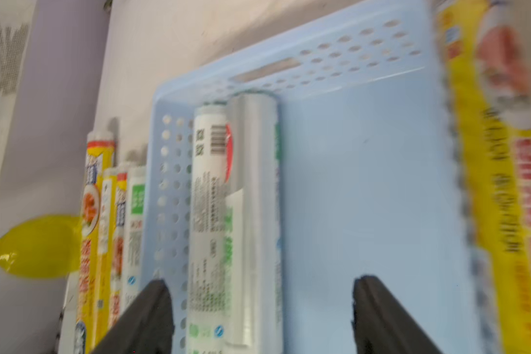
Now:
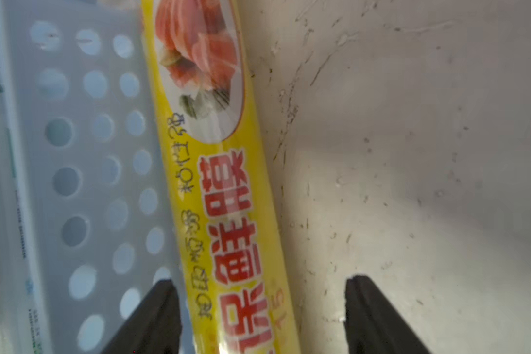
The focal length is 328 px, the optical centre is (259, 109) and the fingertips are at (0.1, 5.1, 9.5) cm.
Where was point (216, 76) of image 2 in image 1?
[521, 86]
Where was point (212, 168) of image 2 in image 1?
[525, 146]
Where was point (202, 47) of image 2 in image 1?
[511, 67]
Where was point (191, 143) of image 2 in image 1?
[507, 127]
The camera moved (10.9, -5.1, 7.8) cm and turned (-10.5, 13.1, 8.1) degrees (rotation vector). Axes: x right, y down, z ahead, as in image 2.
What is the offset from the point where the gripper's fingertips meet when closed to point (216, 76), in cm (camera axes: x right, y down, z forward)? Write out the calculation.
Same point in image 1: (521, 86)
Lens distortion: small
Without the rotation = (521, 86) rotated by (10.5, -13.1, -8.1) degrees = (414, 3)
Parallax in x = 414 - 216 = 198 px
Pixels from centre = 414 - 259 = 155 px
Depth = (focal length * move right - pixels from centre * move ahead) / parallax = (328 * 10.9 - 155 * 7.8) / 198 = (3575.2 - 1209) / 198 = 2366.2 / 198 = 12.0 cm
Right of the camera = (x - centre x) * depth / focal length = (216 - 259) * 12.0 / 328 = -1.6 cm
Down from the camera = (y - centre y) * depth / focal length = (76 - 109) * 12.0 / 328 = -1.2 cm
Offset = (right, down, depth) - fingertips = (-1.6, -1.2, 12.0) - (0.1, 5.1, 9.5) = (-1.7, -6.3, 2.5) cm
Between the fingers? no
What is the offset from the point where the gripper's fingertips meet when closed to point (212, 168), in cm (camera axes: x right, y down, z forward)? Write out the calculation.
Same point in image 1: (525, 146)
Lens distortion: small
Without the rotation = (525, 146) rotated by (10.5, -13.1, -8.1) degrees = (418, 57)
Parallax in x = 418 - 212 = 206 px
Pixels from centre = 418 - 259 = 159 px
Depth = (focal length * move right - pixels from centre * move ahead) / parallax = (328 * 10.9 - 159 * 7.8) / 206 = (3575.2 - 1240.2) / 206 = 2335 / 206 = 11.3 cm
Right of the camera ~ -1.6 cm
Down from the camera ~ 1.9 cm
Offset = (right, down, depth) - fingertips = (-1.6, 1.9, 11.3) - (0.1, 5.1, 9.5) = (-1.7, -3.2, 1.8) cm
Between the fingers? no
